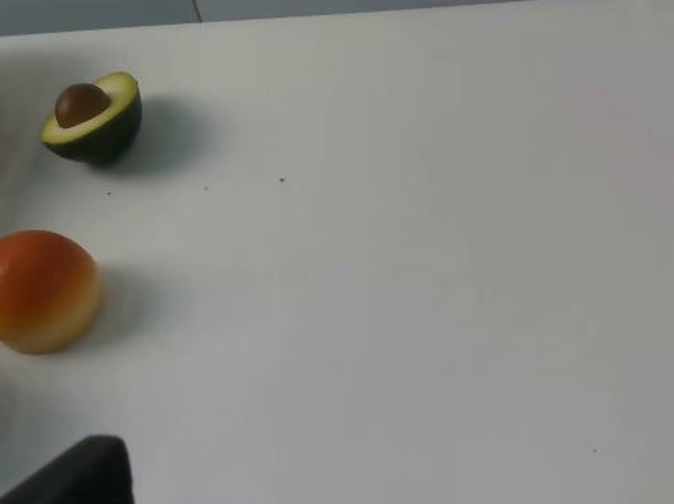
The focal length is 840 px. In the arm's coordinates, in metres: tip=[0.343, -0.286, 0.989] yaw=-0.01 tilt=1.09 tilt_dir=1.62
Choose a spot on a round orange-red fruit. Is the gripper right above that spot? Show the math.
Round orange-red fruit: pixel (44, 291)
Where the gripper would land: below the picture
Gap right in the picture ≈ -0.212 m
Gap up in the picture ≈ 0.203 m
Picture right, in the arm's axes = (cos(yaw), sin(yaw)) = (cos(-0.01), sin(-0.01)) = (1.000, -0.010)
Picture up, in the arm's axes = (-sin(yaw), cos(yaw)) = (0.010, 1.000)
Move = gap right × picture right + gap up × picture up = -0.212 × (1.000, -0.010) + 0.203 × (0.010, 1.000) = (-0.210, 0.205) m
Target = tip + move = (0.343, -0.286) + (-0.210, 0.205) = (0.133, -0.081) m
Length of the move = √((-0.210)² + 0.205²) = 0.293 m
Lined up (within 0.02 m)? 0.293 ≥ 0.02, so no
